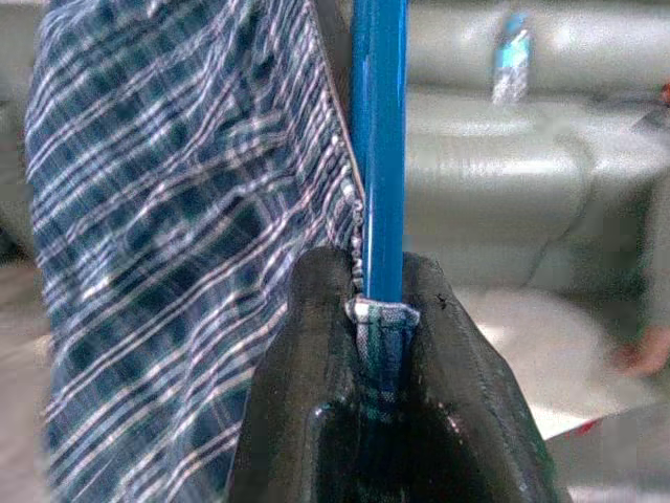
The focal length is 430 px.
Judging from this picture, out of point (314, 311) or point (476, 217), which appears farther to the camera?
point (476, 217)

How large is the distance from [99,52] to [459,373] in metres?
0.21

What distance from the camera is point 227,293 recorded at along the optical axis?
5.54 inches

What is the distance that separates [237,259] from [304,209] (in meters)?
0.04

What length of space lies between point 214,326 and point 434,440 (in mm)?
97

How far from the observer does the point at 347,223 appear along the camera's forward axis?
0.09 m

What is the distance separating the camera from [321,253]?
0.272 feet

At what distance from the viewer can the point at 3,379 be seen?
87.3cm

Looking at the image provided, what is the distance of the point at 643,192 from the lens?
86.7 centimetres

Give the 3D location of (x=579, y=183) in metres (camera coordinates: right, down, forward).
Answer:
(0.501, -0.142, 0.862)

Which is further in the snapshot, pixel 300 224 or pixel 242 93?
pixel 242 93

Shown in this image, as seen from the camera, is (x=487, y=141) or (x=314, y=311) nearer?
(x=314, y=311)

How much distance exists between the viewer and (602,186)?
0.86 metres

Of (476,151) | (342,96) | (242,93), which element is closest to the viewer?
(342,96)

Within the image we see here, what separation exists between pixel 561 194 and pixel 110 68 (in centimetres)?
88.5

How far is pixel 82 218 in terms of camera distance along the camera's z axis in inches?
7.25

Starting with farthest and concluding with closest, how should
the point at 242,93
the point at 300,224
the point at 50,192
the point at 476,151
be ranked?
the point at 476,151, the point at 50,192, the point at 242,93, the point at 300,224

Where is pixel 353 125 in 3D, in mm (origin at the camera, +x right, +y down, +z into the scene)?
(3, -25, 84)

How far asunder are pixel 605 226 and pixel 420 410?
1028 mm

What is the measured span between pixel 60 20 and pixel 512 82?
3.926 feet

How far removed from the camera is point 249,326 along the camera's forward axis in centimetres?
12.8

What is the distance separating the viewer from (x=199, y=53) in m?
0.17

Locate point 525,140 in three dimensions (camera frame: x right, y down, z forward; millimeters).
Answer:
(416, -247, 923)
